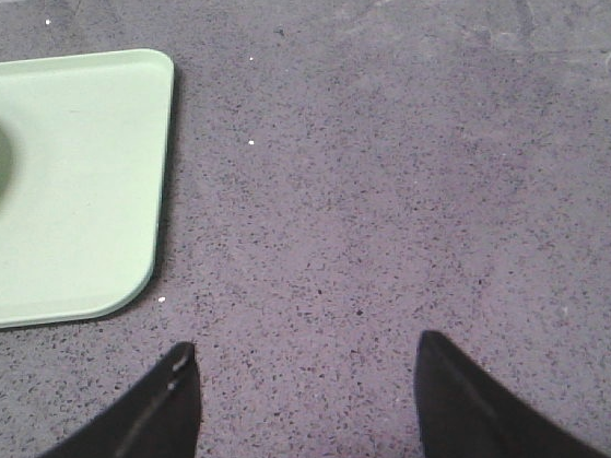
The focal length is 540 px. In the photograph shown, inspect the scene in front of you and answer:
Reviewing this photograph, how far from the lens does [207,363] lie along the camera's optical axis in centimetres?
29.4

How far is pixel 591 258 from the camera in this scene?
1.061 ft

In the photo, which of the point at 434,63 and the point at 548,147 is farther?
the point at 434,63

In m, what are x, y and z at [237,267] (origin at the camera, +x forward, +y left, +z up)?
(0.334, 0.042, -0.024)

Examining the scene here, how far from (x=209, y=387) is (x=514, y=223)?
0.693 feet

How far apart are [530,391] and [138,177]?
28.5 centimetres

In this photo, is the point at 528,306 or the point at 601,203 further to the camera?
the point at 601,203

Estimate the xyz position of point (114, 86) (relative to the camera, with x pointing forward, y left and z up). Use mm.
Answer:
(458, 162, 120)

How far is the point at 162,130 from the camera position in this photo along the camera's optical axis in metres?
0.415

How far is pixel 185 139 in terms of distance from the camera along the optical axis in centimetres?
41.4

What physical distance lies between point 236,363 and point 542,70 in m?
0.339

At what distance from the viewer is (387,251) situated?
1.099 ft

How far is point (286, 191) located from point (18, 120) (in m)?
0.236

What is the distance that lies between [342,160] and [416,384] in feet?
0.950

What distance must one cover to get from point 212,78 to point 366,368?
29.2 centimetres

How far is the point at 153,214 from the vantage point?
1.143 feet

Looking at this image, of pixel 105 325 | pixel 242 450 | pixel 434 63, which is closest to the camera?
pixel 242 450

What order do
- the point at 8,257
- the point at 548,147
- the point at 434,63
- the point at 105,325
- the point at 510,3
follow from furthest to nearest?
the point at 510,3
the point at 434,63
the point at 548,147
the point at 8,257
the point at 105,325

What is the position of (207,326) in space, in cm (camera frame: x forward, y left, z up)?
(30.9, 5.7, -5.6)

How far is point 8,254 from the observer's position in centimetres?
34.9

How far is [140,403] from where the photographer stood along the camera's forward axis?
0.086 m

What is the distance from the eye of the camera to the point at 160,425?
0.085 m

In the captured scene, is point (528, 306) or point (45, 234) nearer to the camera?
point (528, 306)
